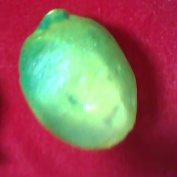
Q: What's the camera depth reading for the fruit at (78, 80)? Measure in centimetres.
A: 15.5 cm
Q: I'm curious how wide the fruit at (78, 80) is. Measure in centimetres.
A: 7.5 cm
